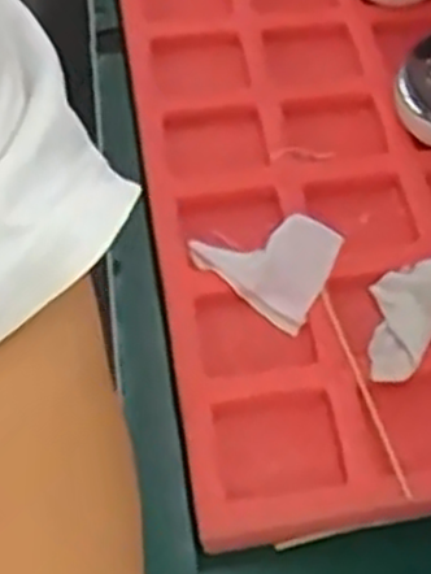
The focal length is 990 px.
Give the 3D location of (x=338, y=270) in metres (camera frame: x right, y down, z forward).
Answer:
(0.073, -0.010, 0.591)

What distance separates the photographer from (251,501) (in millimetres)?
512

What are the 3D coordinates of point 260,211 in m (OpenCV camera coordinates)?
(0.028, -0.047, 0.612)

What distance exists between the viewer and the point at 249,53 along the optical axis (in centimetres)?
68.4

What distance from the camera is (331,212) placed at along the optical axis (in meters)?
0.613

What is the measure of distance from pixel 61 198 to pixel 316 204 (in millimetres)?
395

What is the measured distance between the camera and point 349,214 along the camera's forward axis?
61.4 cm

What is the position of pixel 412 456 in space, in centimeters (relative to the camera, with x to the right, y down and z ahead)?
(10.3, 8.8, 52.4)

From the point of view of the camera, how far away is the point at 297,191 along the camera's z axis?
0.617 m

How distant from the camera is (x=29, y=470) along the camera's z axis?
0.724 feet

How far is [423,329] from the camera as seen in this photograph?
1.858 ft

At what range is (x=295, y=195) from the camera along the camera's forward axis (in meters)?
0.616

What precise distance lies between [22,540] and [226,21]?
55.3cm

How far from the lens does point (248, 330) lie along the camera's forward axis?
57.2cm

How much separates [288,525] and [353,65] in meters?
0.326

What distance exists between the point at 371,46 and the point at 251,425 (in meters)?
0.298

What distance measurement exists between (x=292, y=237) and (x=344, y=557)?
0.181 m

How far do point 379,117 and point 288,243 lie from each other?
0.430ft
